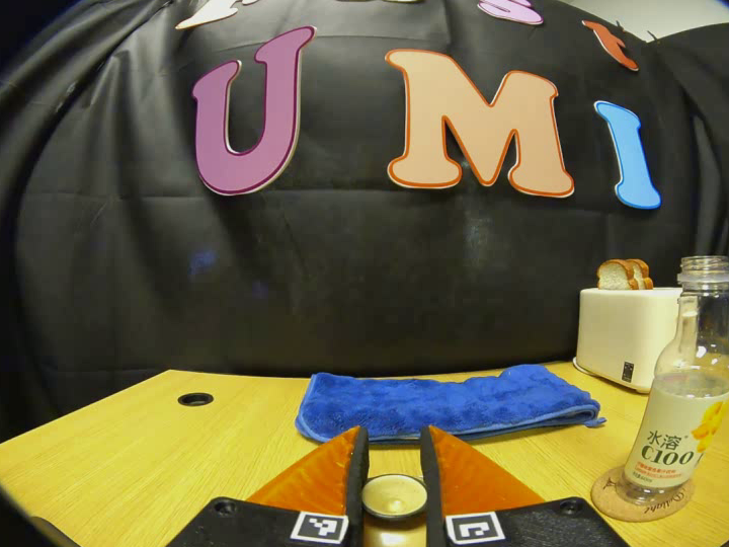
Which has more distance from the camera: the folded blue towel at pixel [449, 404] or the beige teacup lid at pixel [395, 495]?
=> The folded blue towel
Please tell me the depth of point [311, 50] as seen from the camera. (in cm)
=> 45.8 centimetres
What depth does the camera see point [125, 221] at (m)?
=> 0.471 metres
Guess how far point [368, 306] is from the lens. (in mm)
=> 496 millimetres
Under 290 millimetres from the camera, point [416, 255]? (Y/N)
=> N
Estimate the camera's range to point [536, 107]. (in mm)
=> 453 millimetres
